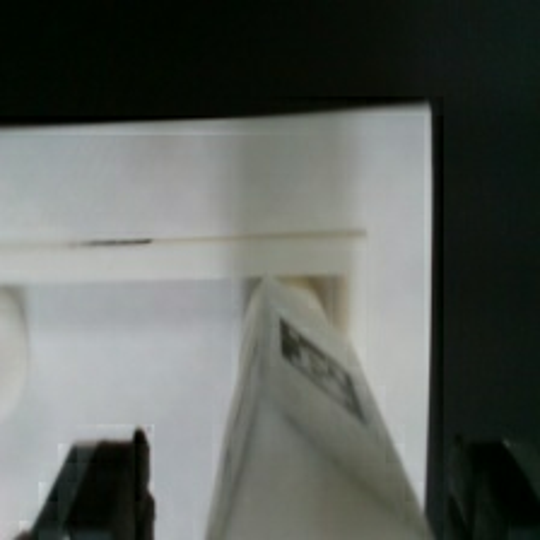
[request] Does the camera see the spot at pixel column 374, row 189 from a shorter distance than the spot at pixel column 179, row 425? Yes or no?
[reply] yes
[request] Let me know the depth of the spot at pixel column 160, row 292. A rough figure will do.
[reply] 6 in
[request] Distance of the spot at pixel column 420, row 372 from the lens? A rough figure will do.
[reply] 5 in
